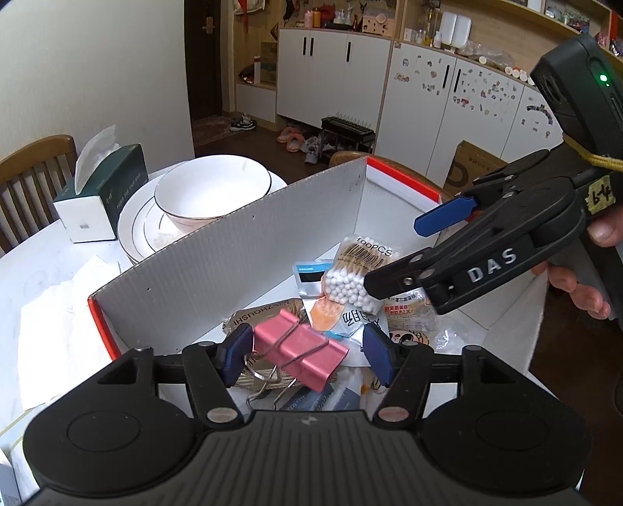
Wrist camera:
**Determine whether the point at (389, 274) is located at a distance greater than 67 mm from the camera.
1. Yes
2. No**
1

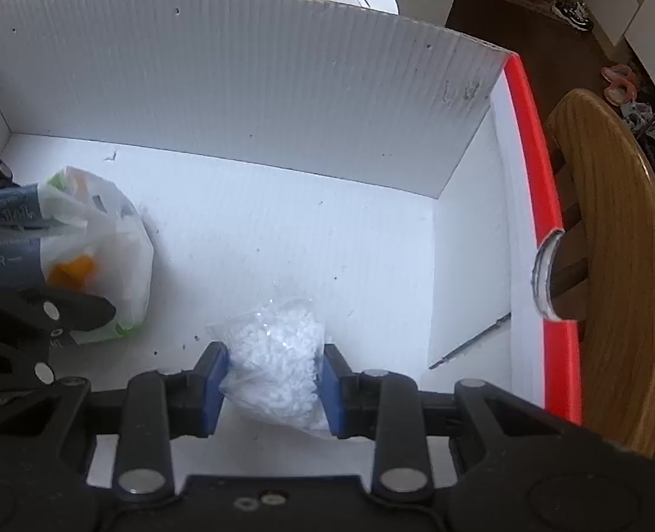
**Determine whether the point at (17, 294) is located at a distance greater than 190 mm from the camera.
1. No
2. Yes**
1

